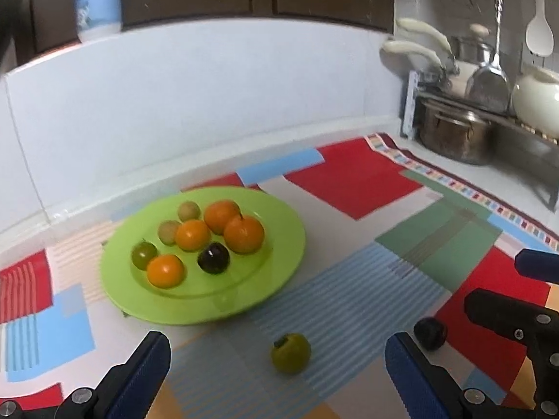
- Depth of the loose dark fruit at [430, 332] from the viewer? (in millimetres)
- About 202 mm from the camera.
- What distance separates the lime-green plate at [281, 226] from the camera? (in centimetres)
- Close to 32.1 cm.
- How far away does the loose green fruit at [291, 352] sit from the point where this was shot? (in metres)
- The camera is 0.195 m from the loose green fruit at [291, 352].
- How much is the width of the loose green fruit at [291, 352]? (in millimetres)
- It's about 29 mm across.
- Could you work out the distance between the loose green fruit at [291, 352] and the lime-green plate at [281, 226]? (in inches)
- Around 6.3 in.
